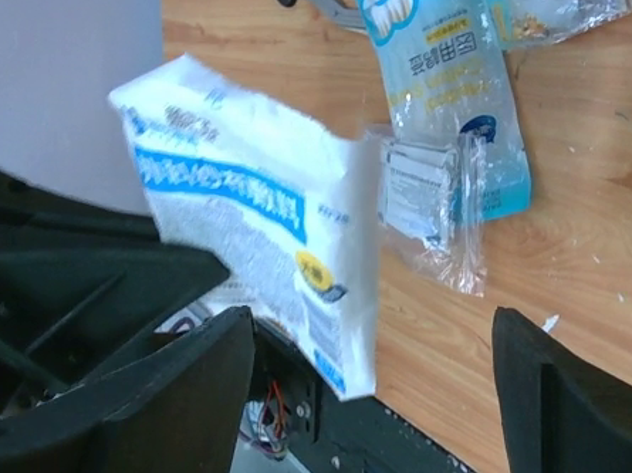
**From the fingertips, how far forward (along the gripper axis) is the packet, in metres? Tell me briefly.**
0.039 metres or so.

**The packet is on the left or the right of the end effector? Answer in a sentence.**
I'd say left.

